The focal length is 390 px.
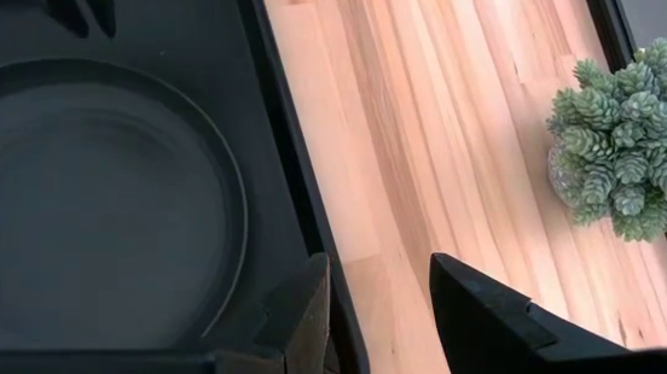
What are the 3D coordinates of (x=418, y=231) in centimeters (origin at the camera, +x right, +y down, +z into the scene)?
(7.8, 4.0, 35.5)

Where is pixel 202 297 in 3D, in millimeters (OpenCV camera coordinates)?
(-105, 89, 317)

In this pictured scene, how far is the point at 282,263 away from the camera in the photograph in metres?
0.330

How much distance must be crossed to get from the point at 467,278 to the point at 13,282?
0.350 m

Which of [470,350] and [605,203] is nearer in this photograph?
[470,350]

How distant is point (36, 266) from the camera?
1.001ft

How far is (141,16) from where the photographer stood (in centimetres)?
35.5

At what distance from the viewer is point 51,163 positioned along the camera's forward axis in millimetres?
321

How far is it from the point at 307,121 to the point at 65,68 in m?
0.205

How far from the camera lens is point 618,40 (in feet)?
1.338

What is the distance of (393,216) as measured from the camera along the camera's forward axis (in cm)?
35.4

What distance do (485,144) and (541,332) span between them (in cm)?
34.6

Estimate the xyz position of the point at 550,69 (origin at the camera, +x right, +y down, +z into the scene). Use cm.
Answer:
(22.8, -12.4, 40.7)

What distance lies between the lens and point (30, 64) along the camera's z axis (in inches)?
13.17

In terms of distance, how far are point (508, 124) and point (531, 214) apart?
0.091m

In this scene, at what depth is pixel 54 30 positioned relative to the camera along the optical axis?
0.342 m

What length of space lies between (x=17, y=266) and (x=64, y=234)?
0.039 metres

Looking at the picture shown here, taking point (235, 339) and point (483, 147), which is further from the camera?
point (483, 147)

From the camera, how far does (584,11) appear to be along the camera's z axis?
0.427m

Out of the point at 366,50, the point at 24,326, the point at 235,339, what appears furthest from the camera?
the point at 366,50

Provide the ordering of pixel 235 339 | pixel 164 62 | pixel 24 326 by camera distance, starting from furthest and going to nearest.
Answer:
pixel 164 62 > pixel 24 326 > pixel 235 339

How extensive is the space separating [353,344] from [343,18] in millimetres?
300
